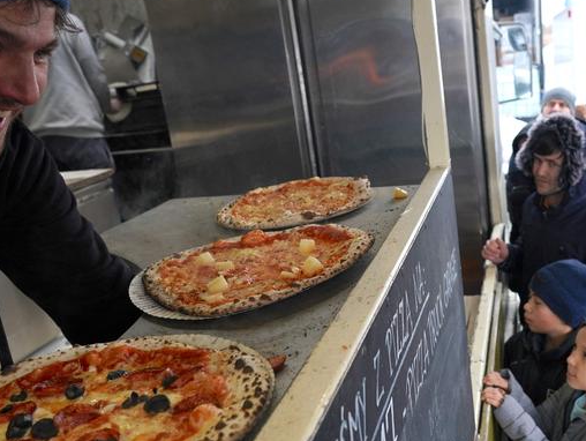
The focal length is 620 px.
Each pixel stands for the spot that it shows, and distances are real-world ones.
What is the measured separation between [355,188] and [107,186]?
1.99 metres

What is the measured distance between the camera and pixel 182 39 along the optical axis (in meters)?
4.43

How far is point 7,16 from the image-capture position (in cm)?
110

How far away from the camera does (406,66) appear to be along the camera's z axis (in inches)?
155

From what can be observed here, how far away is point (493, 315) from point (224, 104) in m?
2.38

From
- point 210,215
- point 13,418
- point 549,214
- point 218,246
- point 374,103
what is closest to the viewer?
point 13,418

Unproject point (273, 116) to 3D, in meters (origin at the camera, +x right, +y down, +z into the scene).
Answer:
(-0.13, -0.72, 4.32)

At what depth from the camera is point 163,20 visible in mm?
4416

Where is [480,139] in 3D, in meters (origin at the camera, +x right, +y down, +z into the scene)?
(1.27, -0.55, 4.19)

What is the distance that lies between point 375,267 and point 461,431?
863 millimetres

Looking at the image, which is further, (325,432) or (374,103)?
(374,103)

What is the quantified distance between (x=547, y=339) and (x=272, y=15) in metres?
2.65

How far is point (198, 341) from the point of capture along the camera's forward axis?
1.19 metres

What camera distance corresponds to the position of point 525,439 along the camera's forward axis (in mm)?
2244

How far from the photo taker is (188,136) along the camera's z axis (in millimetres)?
4629

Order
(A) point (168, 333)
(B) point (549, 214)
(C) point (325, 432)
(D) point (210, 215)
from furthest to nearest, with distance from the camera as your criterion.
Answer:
1. (B) point (549, 214)
2. (D) point (210, 215)
3. (A) point (168, 333)
4. (C) point (325, 432)

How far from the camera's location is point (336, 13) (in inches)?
157

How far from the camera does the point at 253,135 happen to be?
443 cm

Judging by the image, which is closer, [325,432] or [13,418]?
[325,432]

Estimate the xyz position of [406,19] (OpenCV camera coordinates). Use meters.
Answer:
(0.70, -1.25, 3.85)

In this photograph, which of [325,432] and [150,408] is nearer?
[325,432]

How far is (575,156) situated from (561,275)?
26.7 inches

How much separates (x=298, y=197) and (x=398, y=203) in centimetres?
53
